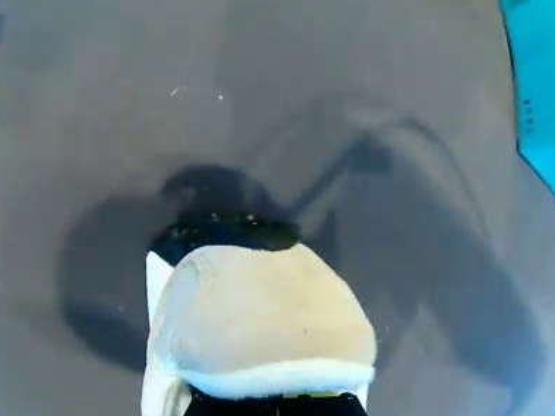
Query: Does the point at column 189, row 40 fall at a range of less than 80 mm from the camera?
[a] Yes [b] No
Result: b
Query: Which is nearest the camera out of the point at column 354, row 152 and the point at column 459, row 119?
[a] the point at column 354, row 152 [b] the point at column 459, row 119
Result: a
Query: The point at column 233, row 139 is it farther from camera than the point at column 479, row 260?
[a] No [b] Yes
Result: a
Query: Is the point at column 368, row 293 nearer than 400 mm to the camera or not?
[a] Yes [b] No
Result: a
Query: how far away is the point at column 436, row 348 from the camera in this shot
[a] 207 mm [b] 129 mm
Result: a
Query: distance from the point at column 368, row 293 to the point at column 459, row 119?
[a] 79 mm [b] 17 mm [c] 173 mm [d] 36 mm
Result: c
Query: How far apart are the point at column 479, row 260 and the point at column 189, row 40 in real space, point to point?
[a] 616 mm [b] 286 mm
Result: b
